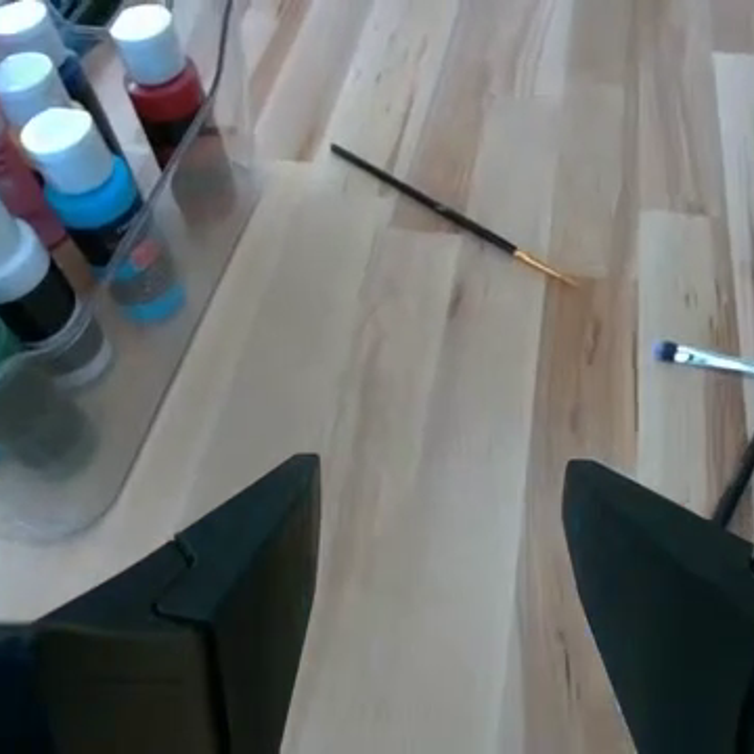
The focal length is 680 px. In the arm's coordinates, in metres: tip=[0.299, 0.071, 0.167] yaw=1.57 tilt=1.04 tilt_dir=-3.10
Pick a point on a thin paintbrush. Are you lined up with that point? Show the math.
Thin paintbrush: at (344, 153)
Where the gripper would land, going straight down: (455, 727)
Error right in the picture ≈ -0.044 m
Error up in the picture ≈ 0.288 m
Picture right, in the arm's axes = (cos(yaw), sin(yaw)) = (cos(1.57), sin(1.57)) = (0.001, 1.000)
Picture up, in the arm's axes = (-sin(yaw), cos(yaw)) = (-1.000, 0.001)
Move = error right × picture right + error up × picture up = -0.044 × (0.001, 1.000) + 0.288 × (-1.000, 0.001) = (-0.288, -0.044) m
New position = tip + move = (0.299, 0.071) + (-0.288, -0.044) = (0.011, 0.027) m
Length of the move = √((-0.288)² + (-0.044)²) = 0.291 m
Lined up (within 0.02 m)? 0.291 ≥ 0.02, so no
